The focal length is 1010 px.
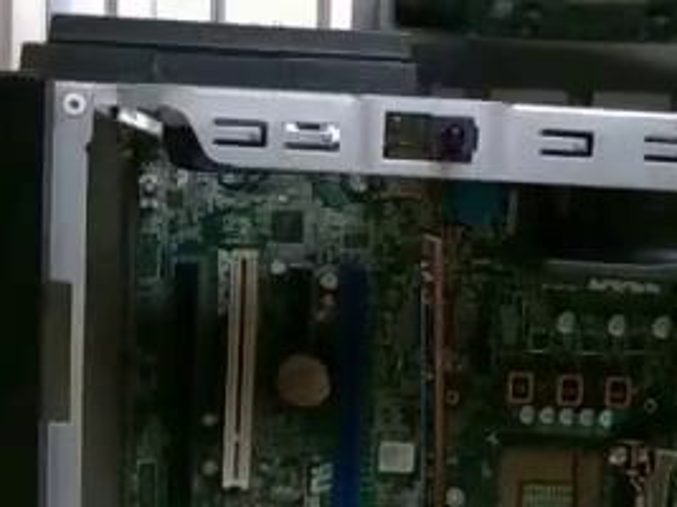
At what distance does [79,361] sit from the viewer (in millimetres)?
223

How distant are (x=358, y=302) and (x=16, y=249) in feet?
0.57

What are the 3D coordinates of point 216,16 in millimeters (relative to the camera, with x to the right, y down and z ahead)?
(-45, -88, 380)

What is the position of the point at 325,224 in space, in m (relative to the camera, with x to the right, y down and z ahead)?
(-0.005, -0.010, 0.371)

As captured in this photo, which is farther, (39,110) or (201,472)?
(201,472)

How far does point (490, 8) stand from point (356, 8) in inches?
2.69

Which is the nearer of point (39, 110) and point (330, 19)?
point (39, 110)

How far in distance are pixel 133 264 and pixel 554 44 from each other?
6.95 inches

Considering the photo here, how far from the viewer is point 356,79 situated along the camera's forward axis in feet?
0.78

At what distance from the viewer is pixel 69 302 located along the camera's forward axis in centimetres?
22.1

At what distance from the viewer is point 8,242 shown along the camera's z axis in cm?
21.6

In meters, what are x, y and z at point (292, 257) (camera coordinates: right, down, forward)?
(-0.017, 0.002, 0.371)

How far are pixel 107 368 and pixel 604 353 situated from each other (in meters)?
0.18

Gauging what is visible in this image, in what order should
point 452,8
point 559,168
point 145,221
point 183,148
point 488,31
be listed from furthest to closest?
point 145,221 > point 488,31 > point 452,8 > point 183,148 > point 559,168

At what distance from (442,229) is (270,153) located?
168 mm

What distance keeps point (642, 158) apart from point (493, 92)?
17.4cm

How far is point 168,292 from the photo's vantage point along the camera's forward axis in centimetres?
37.1

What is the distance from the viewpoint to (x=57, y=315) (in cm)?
22.0

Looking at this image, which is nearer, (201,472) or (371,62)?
(371,62)

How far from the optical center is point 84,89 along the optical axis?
0.718 feet

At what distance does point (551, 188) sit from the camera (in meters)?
0.23

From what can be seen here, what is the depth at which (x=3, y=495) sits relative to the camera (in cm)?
21.8

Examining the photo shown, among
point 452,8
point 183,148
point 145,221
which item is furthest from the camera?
point 145,221
